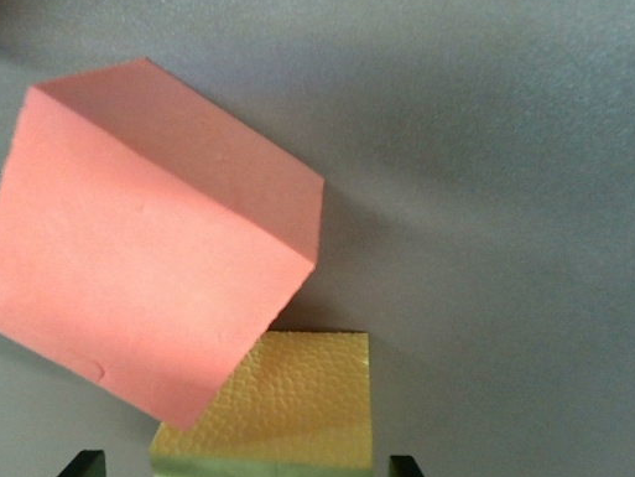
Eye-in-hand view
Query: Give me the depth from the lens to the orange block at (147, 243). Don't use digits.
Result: Ninety-six millimetres
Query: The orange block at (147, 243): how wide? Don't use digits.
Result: Sixty millimetres
